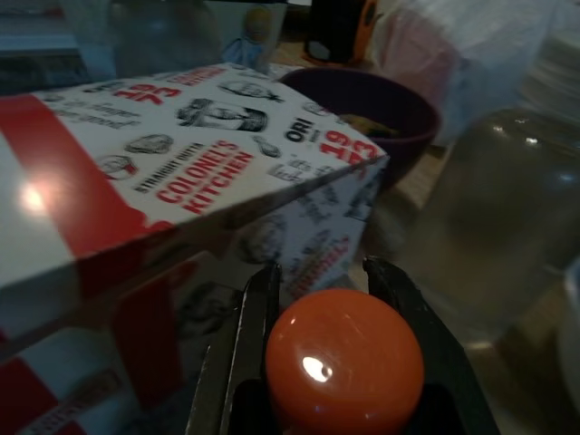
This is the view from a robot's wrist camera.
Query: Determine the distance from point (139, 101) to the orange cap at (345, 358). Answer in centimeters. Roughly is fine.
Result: 13 centimetres
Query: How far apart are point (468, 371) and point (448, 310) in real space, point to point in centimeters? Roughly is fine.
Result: 15 centimetres
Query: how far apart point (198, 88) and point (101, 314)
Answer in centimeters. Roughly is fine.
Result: 11 centimetres
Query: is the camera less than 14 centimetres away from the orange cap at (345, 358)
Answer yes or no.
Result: yes
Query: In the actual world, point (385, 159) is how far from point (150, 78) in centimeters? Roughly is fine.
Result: 12 centimetres
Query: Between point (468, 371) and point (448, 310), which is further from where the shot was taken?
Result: point (448, 310)
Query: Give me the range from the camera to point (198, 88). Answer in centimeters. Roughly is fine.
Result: 17 centimetres
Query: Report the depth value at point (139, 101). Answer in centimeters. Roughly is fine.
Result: 15 centimetres
